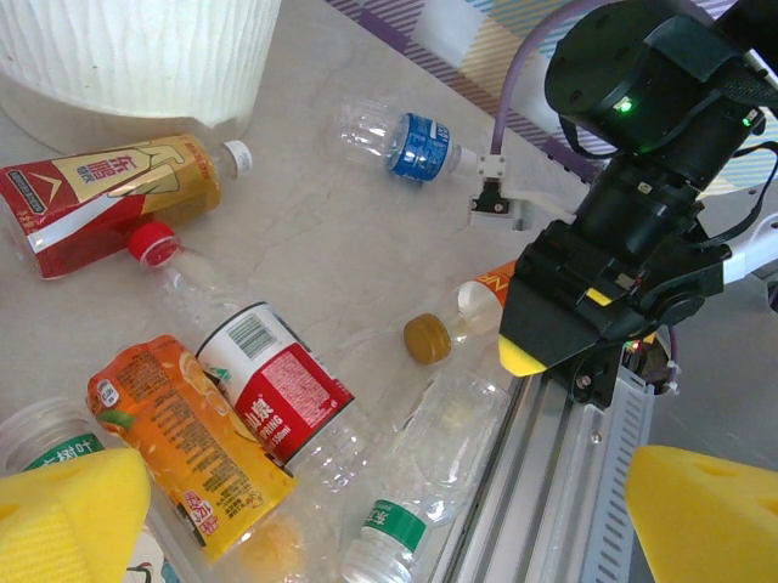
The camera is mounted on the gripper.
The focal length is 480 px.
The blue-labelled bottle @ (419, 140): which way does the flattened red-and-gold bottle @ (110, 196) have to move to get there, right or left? right
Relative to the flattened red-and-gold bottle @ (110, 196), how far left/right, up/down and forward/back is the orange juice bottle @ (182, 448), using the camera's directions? 7.4 centimeters to the right, 14.9 centimeters down, 5.9 centimeters back
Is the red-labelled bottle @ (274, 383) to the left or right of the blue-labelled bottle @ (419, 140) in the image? left
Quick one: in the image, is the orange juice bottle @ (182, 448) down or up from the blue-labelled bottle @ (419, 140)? down
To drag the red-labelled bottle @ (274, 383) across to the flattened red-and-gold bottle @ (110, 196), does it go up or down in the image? up
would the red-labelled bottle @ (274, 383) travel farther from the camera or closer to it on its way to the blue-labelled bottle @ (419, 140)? farther
